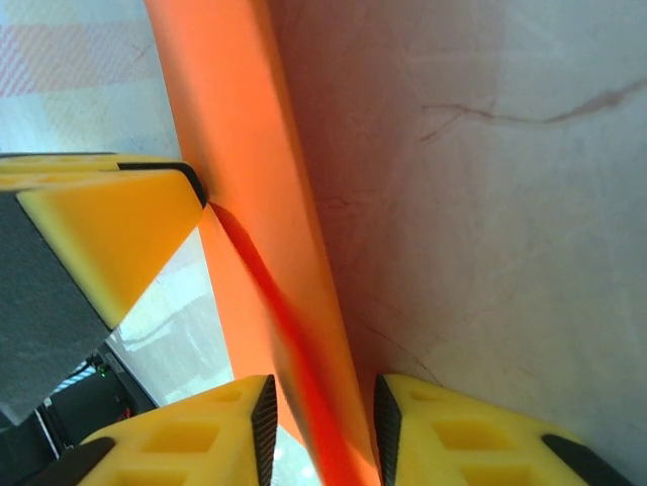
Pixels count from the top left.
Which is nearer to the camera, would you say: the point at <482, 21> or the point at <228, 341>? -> point at <482, 21>
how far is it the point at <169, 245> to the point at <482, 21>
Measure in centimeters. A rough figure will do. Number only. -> 8
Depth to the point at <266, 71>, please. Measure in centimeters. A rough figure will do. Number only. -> 8
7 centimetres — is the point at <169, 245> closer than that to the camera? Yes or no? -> No.
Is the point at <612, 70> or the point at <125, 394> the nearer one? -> point at <612, 70>
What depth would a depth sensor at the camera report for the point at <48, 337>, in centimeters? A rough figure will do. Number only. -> 8
